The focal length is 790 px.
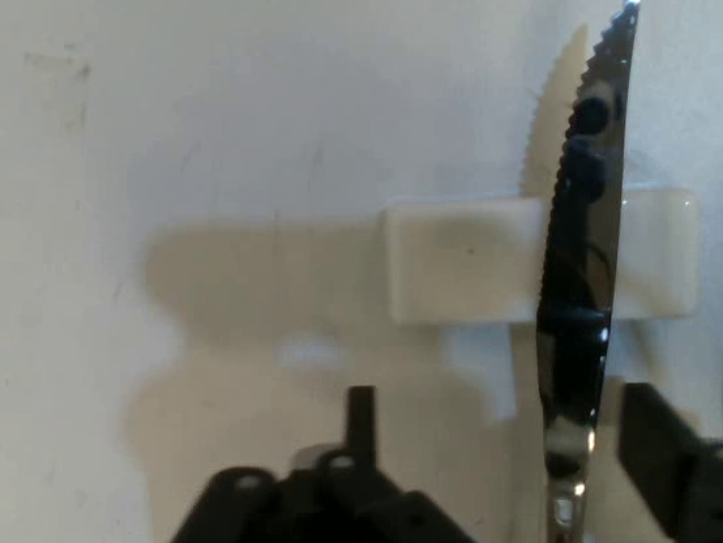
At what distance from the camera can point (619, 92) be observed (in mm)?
190

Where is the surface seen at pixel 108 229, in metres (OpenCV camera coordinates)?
(-0.072, -0.012, 0.225)

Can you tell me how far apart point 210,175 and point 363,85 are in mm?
49

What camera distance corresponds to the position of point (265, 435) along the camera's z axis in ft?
0.735

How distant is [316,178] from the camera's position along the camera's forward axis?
0.714 feet

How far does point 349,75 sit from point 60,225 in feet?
0.303

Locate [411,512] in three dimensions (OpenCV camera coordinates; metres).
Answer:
(0.007, 0.034, 0.110)

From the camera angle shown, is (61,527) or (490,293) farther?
(61,527)

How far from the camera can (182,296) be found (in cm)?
22.4

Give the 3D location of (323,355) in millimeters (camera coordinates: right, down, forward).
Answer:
(-11, 24, 221)

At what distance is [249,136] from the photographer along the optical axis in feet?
0.718

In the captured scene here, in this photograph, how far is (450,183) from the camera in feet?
0.701

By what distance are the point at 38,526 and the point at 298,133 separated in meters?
0.138

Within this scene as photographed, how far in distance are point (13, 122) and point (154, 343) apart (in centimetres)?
7.4

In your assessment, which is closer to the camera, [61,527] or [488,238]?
[488,238]

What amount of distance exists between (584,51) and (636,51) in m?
0.013

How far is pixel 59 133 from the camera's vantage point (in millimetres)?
224

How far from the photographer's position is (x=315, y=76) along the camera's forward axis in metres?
0.216

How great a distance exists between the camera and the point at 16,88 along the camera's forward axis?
0.737 ft

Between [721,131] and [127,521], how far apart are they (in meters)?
0.195

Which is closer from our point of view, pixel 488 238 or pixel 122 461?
pixel 488 238
